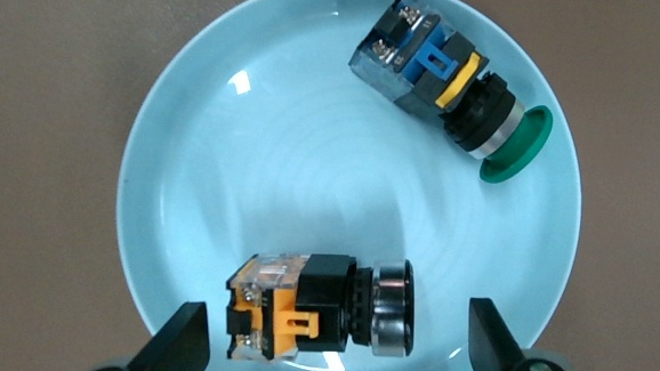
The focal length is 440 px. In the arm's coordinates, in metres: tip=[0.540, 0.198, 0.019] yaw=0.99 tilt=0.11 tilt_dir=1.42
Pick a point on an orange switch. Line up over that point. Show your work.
Orange switch: at (308, 308)
Where the gripper would land: (341, 309)
Gap right in the image ≈ -0.012 m
Gap up in the image ≈ 0.004 m
Image right, in the arm's axes = (cos(yaw), sin(yaw)) = (cos(0.99), sin(0.99)) = (0.549, 0.836)
Image up, in the arm's axes = (-sin(yaw), cos(yaw)) = (-0.836, 0.549)
Move = gap right × image right + gap up × image up = -0.012 × (0.549, 0.836) + 0.004 × (-0.836, 0.549) = (-0.010, -0.008) m
Target = tip + move = (0.540, 0.198) + (-0.010, -0.008) = (0.530, 0.190) m
Length of the move = √((-0.010)² + (-0.008)²) = 0.013 m
Already lined up (within 0.02 m)? 0.013 < 0.02, so yes
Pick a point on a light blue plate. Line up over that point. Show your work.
Light blue plate: at (286, 148)
Where the gripper would land: (341, 309)
Gap right in the image ≈ -0.022 m
Gap up in the image ≈ 0.059 m
Image right, in the arm's axes = (cos(yaw), sin(yaw)) = (cos(0.99), sin(0.99)) = (0.549, 0.836)
Image up, in the arm's axes = (-sin(yaw), cos(yaw)) = (-0.836, 0.549)
Move = gap right × image right + gap up × image up = -0.022 × (0.549, 0.836) + 0.059 × (-0.836, 0.549) = (-0.061, 0.014) m
Target = tip + move = (0.540, 0.198) + (-0.061, 0.014) = (0.479, 0.212) m
Length of the move = √((-0.061)² + 0.014²) = 0.063 m
Already lined up (within 0.02 m)? 0.063 ≥ 0.02, so no
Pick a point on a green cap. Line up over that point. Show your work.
Green cap: at (520, 146)
Where the gripper would land: (341, 309)
Gap right in the image ≈ 0.071 m
Gap up in the image ≈ 0.059 m
Image right, in the arm's axes = (cos(yaw), sin(yaw)) = (cos(0.99), sin(0.99)) = (0.549, 0.836)
Image up, in the arm's axes = (-sin(yaw), cos(yaw)) = (-0.836, 0.549)
Move = gap right × image right + gap up × image up = 0.071 × (0.549, 0.836) + 0.059 × (-0.836, 0.549) = (-0.010, 0.092) m
Target = tip + move = (0.540, 0.198) + (-0.010, 0.092) = (0.530, 0.290) m
Length of the move = √((-0.010)² + 0.092²) = 0.093 m
Already lined up (within 0.02 m)? 0.093 ≥ 0.02, so no
